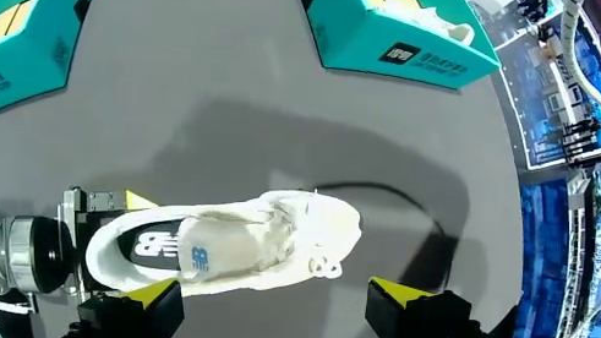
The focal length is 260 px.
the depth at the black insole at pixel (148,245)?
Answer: Approx. 0.241 m
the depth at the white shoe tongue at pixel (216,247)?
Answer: Approx. 0.221 m
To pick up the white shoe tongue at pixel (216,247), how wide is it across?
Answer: Approx. 0.049 m
